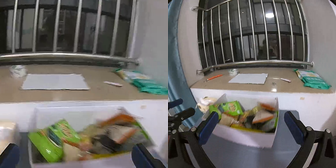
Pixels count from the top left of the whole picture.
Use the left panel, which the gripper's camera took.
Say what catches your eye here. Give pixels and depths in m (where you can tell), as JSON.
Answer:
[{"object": "grey sheet", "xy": [55, 82], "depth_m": 0.574}, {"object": "bright green pack", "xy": [55, 140], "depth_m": 0.273}, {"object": "stone window sill", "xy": [1, 93]}, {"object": "tape roll", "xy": [17, 71], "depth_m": 0.601}]

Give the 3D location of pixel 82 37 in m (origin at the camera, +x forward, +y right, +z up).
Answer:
(0.850, -0.009, 0.303)

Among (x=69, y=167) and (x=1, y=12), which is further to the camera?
(x=1, y=12)

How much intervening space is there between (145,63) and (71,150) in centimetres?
83.7

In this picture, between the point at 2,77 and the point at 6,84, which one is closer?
the point at 6,84

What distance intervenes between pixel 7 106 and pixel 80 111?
0.762 ft

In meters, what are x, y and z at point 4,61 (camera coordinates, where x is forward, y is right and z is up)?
(0.804, -0.526, 0.169)

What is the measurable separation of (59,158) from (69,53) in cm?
66.7

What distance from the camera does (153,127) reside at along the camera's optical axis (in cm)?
63.4

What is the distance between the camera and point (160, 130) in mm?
669

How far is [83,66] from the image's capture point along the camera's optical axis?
0.93 m

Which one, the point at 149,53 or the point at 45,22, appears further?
the point at 149,53

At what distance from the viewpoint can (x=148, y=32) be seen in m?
0.84

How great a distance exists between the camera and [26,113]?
15.81 inches

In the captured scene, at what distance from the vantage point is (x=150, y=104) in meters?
0.56

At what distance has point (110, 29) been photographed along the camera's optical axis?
2.907 ft

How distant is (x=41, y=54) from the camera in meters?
0.76

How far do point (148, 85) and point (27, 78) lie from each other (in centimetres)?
58.0
